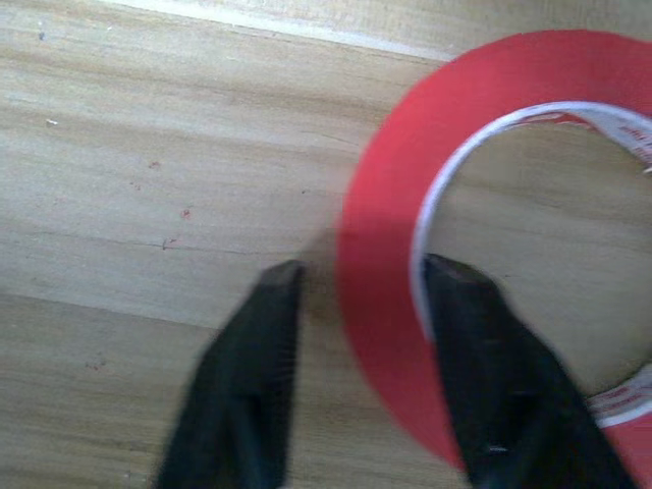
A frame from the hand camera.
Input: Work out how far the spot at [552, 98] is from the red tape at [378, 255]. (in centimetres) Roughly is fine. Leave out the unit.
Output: 6
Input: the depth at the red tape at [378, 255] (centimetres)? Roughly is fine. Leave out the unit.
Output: 10
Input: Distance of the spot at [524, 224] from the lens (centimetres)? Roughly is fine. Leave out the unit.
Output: 11
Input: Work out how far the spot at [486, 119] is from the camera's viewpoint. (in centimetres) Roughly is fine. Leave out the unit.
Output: 10
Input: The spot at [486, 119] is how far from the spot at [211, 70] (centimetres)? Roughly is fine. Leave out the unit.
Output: 7
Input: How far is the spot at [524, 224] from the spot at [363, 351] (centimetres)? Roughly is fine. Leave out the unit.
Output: 6
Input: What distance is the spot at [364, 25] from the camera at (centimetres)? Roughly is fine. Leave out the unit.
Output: 11
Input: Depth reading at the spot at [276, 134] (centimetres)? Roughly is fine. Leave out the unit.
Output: 11
